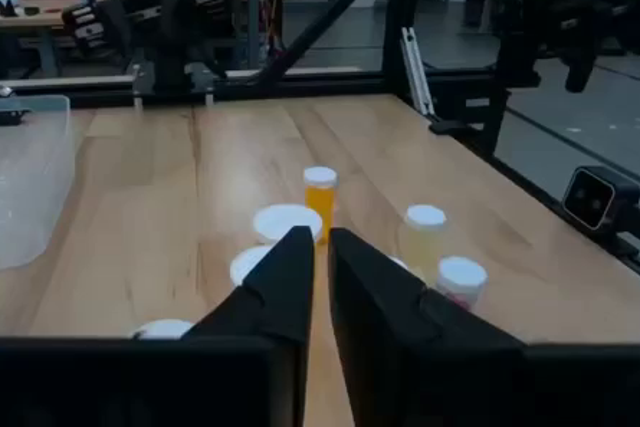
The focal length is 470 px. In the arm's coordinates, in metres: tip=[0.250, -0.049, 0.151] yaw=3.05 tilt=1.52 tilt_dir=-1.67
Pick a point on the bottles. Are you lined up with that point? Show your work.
Bottles: at (321, 194)
Where the gripper would land if lowered vertically: below the picture
Offset right in the picture ≈ 0.020 m
Offset up in the picture ≈ 0.236 m
Picture right, in the arm's axes = (cos(yaw), sin(yaw)) = (cos(3.05), sin(3.05)) = (-0.996, 0.091)
Picture up, in the arm's axes = (-sin(yaw), cos(yaw)) = (-0.091, -0.996)
Move = offset right × picture right + offset up × picture up = 0.020 × (-0.996, 0.091) + 0.236 × (-0.091, -0.996) = (-0.041, -0.233) m
Target = tip + move = (0.250, -0.049) + (-0.041, -0.233) = (0.209, -0.282) m
Length of the move = √((-0.041)² + (-0.233)²) = 0.237 m
Lined up (within 0.02 m)? 0.237 ≥ 0.02, so no
